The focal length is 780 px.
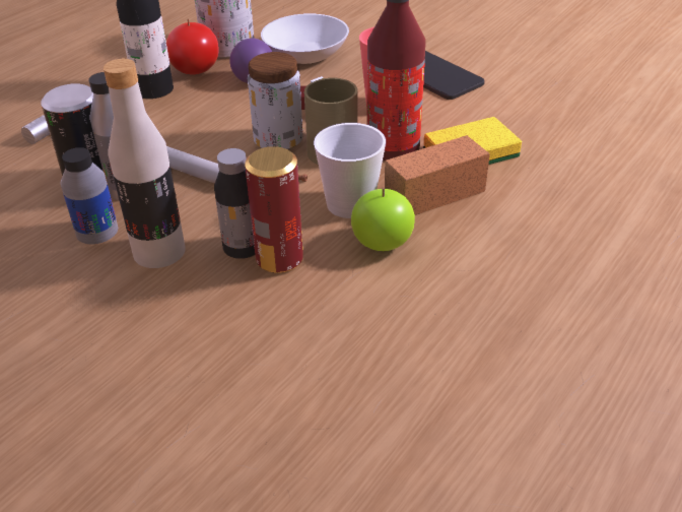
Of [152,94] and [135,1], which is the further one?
[152,94]

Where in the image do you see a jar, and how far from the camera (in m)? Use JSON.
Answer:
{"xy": [275, 100], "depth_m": 0.985}

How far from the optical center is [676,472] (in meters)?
0.66

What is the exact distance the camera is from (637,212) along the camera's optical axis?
0.93 metres

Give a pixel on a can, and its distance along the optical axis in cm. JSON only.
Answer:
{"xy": [275, 208], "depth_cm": 79.4}

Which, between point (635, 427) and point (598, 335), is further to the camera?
point (598, 335)

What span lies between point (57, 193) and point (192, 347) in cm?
34.3

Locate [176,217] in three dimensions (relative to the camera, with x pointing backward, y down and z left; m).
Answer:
(-0.847, -0.042, 0.180)

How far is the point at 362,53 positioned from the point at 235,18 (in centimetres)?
26.6

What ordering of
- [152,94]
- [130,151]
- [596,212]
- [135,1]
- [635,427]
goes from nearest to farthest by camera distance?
[635,427], [130,151], [596,212], [135,1], [152,94]

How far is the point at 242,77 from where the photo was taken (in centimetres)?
116.2

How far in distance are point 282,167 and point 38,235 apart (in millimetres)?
340

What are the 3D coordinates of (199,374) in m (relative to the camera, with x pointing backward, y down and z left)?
(-0.745, 0.114, 0.136)

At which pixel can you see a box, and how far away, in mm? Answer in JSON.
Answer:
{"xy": [438, 174], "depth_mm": 908}

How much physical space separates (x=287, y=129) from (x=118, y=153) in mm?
294

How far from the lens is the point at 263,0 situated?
1435 millimetres

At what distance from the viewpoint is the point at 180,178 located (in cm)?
99.9

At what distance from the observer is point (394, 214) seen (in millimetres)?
839

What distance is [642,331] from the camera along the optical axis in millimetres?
781

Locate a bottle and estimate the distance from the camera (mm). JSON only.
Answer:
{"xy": [233, 204], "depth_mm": 826}

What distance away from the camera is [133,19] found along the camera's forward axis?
1081 millimetres
